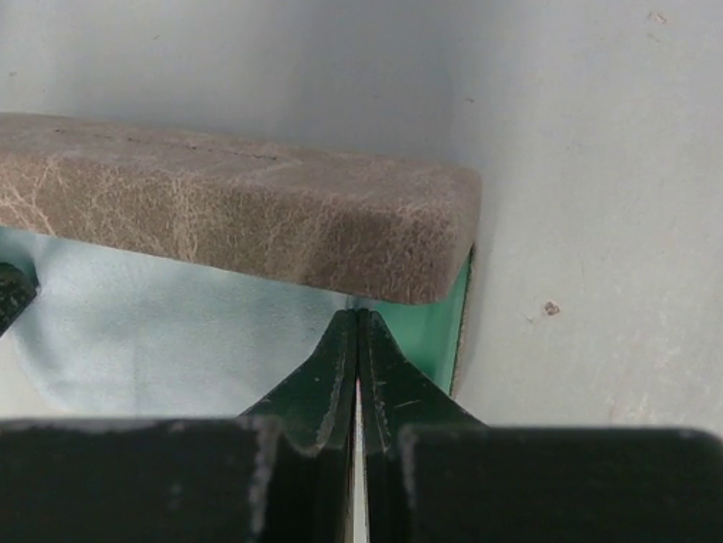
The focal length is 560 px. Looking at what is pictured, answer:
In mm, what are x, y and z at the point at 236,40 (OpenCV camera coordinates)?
(-42, -77, 185)

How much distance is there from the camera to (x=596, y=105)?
0.157m

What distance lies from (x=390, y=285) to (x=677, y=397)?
113mm

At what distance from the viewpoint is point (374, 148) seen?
0.176m

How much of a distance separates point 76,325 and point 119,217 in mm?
92

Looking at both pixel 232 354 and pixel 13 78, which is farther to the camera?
pixel 13 78

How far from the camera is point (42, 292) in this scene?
0.178 m

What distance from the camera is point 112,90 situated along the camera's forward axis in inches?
7.92

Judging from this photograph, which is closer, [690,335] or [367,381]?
[367,381]

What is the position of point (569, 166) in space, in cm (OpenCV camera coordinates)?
(6.0, -3.0, 16.1)

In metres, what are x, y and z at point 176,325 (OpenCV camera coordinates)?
(-0.058, 0.017, 0.176)

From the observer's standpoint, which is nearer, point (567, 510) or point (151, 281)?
point (567, 510)

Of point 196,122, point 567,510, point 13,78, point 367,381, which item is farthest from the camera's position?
point 13,78

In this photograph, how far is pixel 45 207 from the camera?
113 mm

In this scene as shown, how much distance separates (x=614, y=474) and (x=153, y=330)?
166mm

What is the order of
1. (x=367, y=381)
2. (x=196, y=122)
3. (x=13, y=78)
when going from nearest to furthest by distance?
(x=367, y=381) → (x=196, y=122) → (x=13, y=78)

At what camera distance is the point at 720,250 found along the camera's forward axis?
15.3 cm

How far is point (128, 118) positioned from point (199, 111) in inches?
1.17

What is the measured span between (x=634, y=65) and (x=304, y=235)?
114mm

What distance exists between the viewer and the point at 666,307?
159mm

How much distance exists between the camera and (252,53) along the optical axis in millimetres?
184

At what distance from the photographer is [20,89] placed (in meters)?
0.213

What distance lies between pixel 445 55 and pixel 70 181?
4.39 inches
